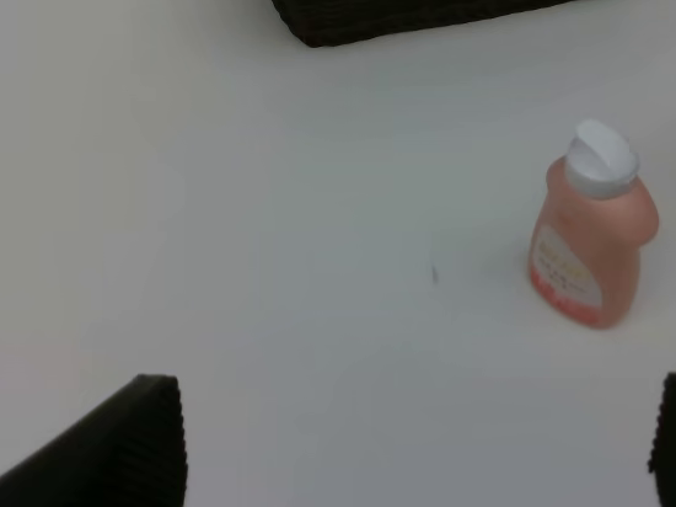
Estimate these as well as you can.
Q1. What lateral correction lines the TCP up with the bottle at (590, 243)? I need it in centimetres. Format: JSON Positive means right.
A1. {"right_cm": 8}

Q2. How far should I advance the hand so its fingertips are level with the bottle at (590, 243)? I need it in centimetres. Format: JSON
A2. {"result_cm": 19}

